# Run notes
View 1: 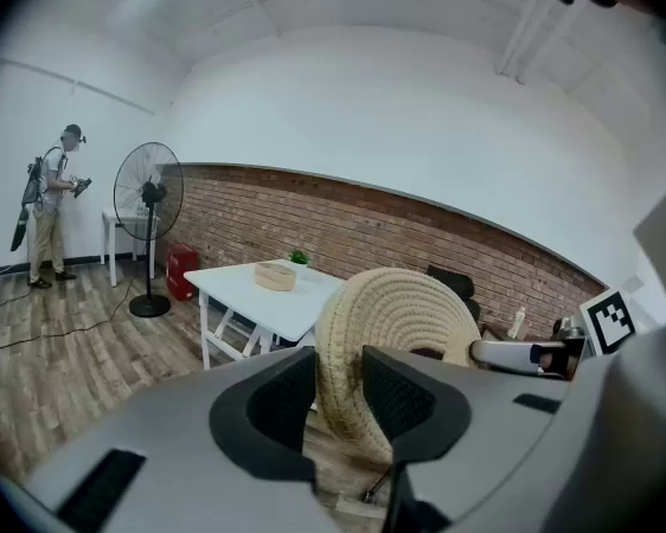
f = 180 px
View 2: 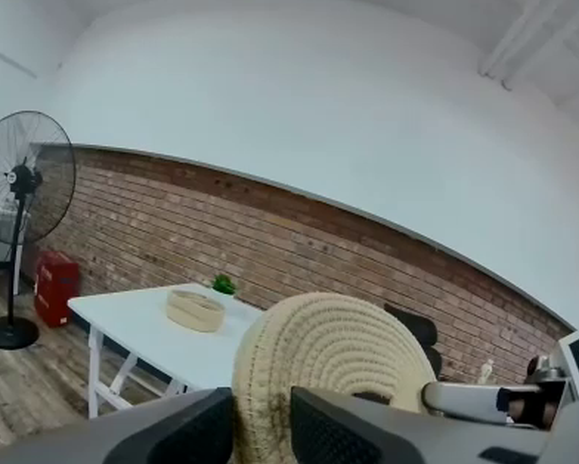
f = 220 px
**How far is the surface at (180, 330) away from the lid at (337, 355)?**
Looks like 64.1 cm.

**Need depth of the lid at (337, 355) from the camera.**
13.3 cm from the camera.

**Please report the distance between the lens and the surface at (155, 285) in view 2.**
124.5 cm or so.

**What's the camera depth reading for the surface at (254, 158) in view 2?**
It's roughly 118.9 cm from the lens.

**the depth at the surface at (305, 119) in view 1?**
Somewhere near 109.3 cm.

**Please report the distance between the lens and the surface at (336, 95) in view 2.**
Somewhere near 120.6 cm.

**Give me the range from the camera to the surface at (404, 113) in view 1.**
Estimated at 90.4 cm.

